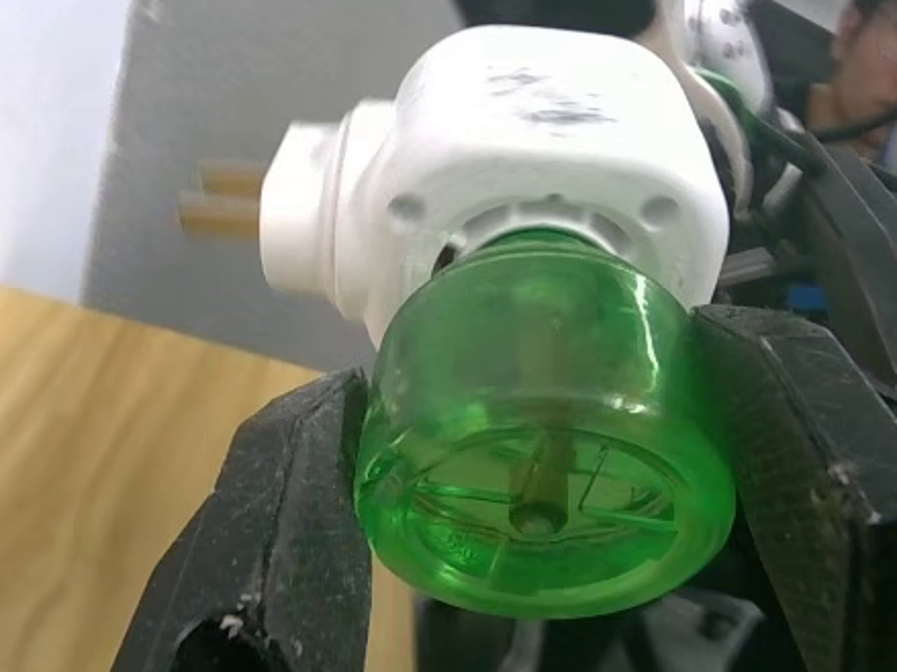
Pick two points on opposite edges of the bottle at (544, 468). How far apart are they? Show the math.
Real span ≈ 5.1 cm
Opposite edges: (544, 235), (544, 617)
Span in the image = 617 − 235 = 382 px
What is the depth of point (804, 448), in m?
0.068
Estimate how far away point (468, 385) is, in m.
0.088
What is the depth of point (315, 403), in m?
0.092
